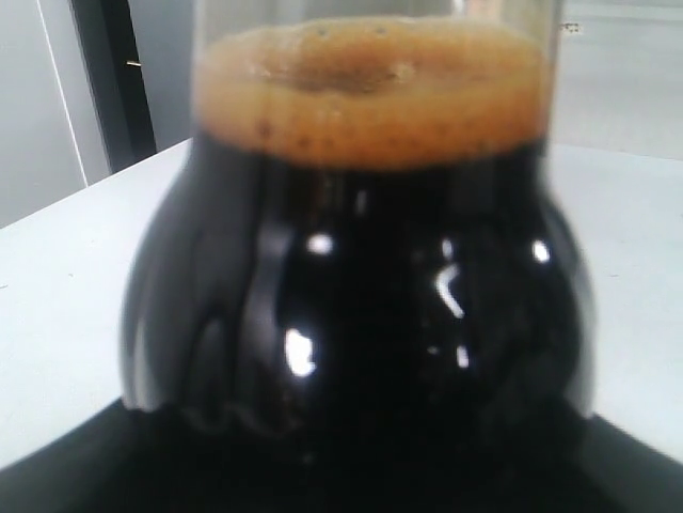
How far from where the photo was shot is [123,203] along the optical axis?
439mm

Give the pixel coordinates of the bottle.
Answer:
(358, 267)

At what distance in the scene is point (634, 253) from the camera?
37.8cm

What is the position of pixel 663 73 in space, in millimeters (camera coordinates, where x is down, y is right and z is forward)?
(-242, 491, 805)

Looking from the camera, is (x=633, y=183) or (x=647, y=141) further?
(x=647, y=141)

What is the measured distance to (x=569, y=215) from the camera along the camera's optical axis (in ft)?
1.38

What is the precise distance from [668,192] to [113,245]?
463 millimetres

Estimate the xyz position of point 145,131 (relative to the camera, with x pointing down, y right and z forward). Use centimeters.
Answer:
(-18.6, -35.8, 97.5)

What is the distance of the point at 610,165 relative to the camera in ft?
1.68

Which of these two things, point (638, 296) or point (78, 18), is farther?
point (78, 18)

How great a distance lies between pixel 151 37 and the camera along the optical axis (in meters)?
0.91

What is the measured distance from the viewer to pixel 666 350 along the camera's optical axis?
296mm

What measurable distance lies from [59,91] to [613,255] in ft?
2.68

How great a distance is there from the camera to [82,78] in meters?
0.86

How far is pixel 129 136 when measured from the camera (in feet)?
3.14

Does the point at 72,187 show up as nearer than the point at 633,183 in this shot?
No

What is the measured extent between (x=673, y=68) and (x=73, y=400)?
0.92 m

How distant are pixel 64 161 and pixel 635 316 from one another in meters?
0.86
